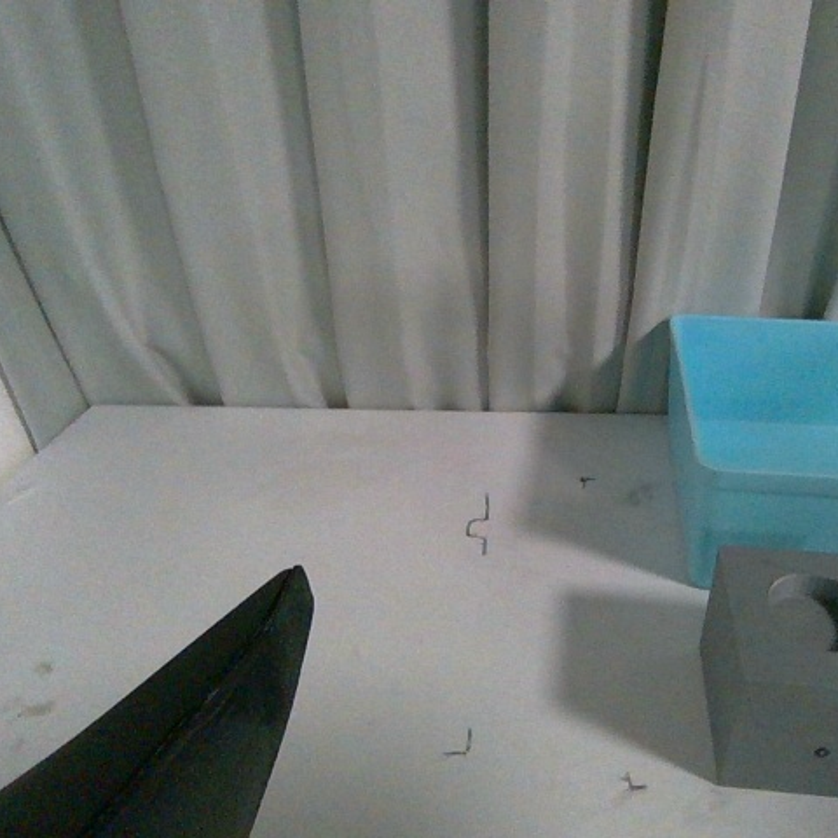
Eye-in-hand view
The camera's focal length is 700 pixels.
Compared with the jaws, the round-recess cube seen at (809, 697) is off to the right.
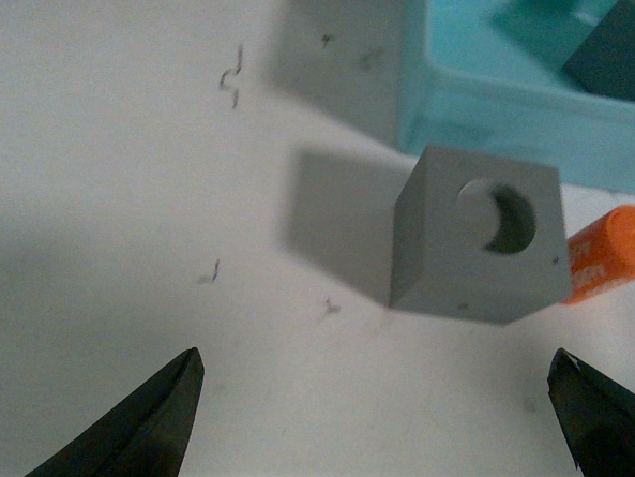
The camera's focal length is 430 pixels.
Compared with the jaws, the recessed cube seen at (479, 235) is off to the right.
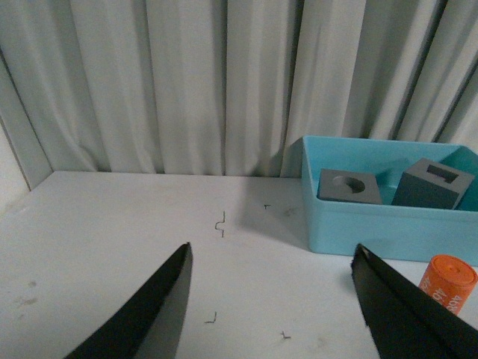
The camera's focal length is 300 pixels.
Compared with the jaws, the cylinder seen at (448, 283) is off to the right.
